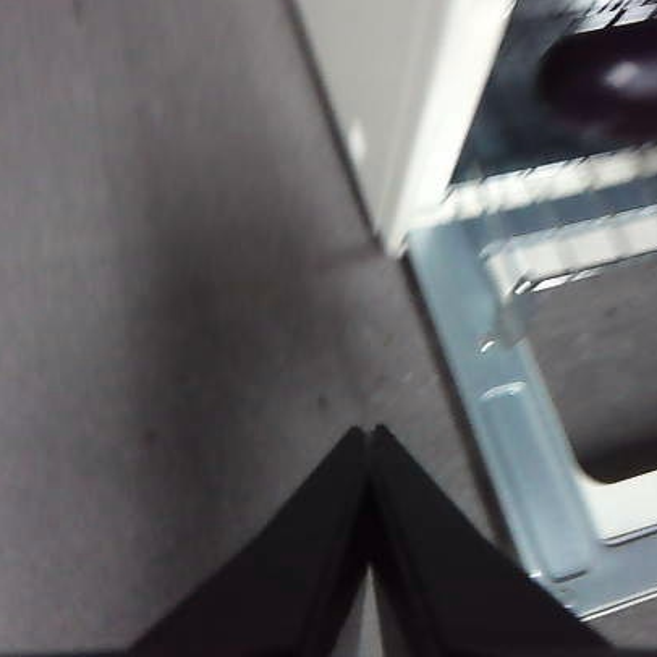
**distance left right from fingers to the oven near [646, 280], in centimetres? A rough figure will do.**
Right 14 centimetres

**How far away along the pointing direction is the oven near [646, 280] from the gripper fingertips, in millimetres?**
243 millimetres

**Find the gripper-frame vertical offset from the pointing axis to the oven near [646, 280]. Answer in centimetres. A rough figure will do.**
Down 7 centimetres

